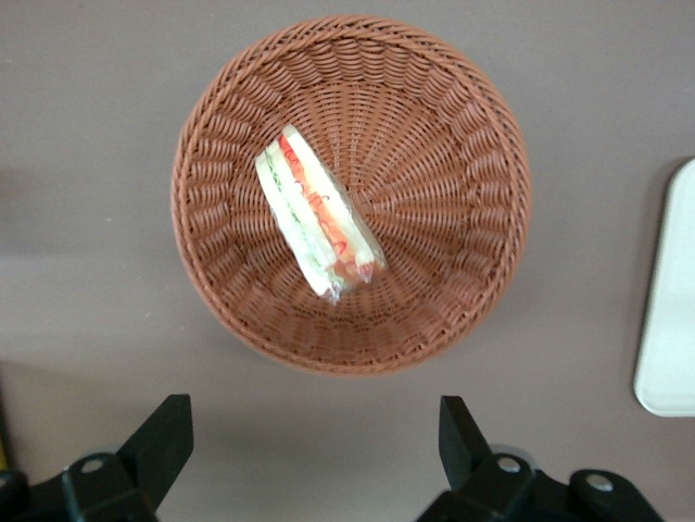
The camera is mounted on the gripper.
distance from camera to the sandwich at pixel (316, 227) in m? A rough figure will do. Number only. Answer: 0.30
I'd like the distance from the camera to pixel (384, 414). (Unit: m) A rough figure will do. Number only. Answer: 0.45
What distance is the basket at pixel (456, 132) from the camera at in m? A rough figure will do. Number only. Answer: 0.36
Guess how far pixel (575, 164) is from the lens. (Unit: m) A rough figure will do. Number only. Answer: 0.39
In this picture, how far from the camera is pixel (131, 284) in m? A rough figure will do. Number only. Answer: 0.42
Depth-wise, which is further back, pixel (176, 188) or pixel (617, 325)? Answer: pixel (617, 325)
